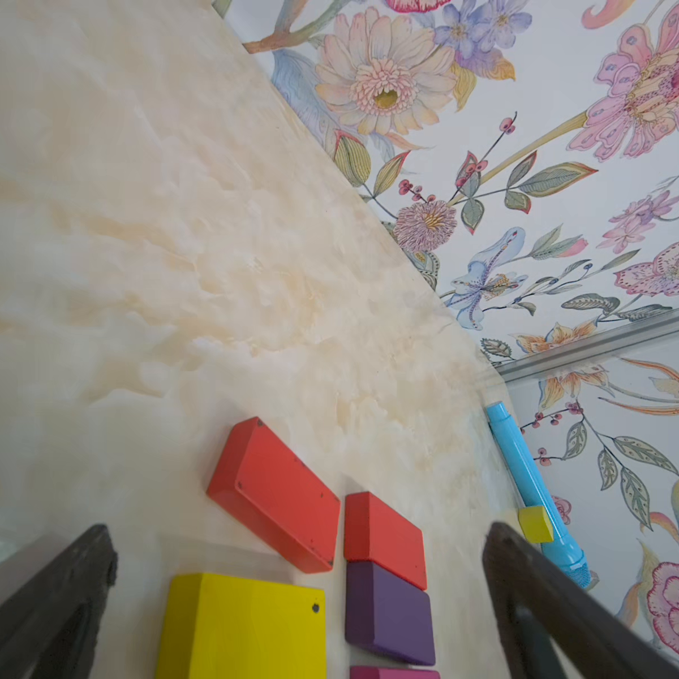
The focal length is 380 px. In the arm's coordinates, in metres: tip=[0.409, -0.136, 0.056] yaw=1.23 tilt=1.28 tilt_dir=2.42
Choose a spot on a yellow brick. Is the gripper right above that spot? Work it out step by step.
Yellow brick: at (241, 626)
Where the gripper would land: (179, 562)
Offset right in the image: about 0.015 m
Offset up in the image: about -0.016 m
Image right, in the arm's axes = (cos(yaw), sin(yaw)) = (cos(1.23), sin(1.23)) = (0.334, 0.942)
Image up, in the arm's axes = (-sin(yaw), cos(yaw)) = (-0.942, 0.334)
Move = offset right * image right + offset up * image up = 0.015 * (0.334, 0.942) + (-0.016) * (-0.942, 0.334) = (0.020, 0.009) m
Goal = tip + move = (0.409, -0.136) + (0.020, 0.009) = (0.429, -0.127) m
Distance to move = sqrt(0.020^2 + 0.009^2) = 0.022 m
Lined up (within 0.02 m)? 0.022 >= 0.02, so no
